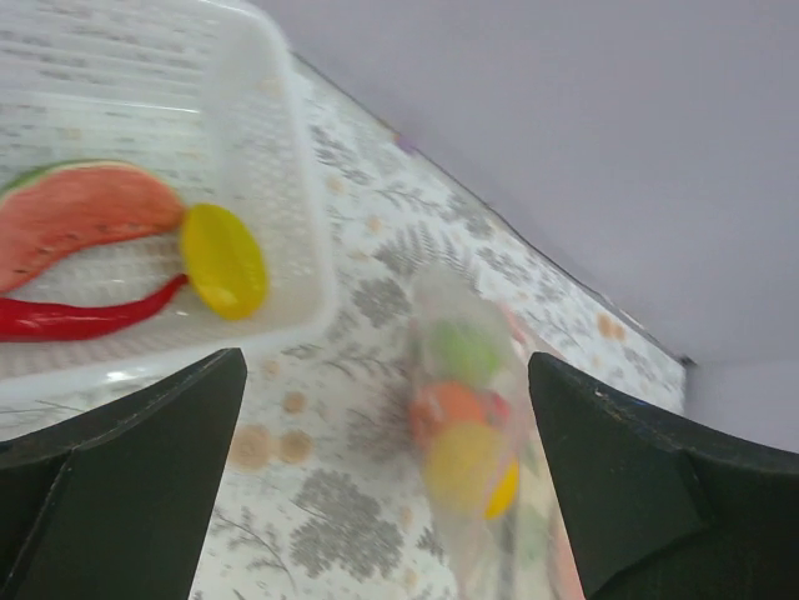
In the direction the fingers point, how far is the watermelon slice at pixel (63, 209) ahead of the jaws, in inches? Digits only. 7.0
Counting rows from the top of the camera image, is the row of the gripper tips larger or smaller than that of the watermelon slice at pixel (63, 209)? larger
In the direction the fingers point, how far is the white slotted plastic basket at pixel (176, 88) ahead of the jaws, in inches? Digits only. 12.5
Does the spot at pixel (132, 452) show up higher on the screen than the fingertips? no
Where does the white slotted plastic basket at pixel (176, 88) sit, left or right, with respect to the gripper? left
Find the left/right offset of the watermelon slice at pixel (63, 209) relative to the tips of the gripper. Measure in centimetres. 22.3 to the left
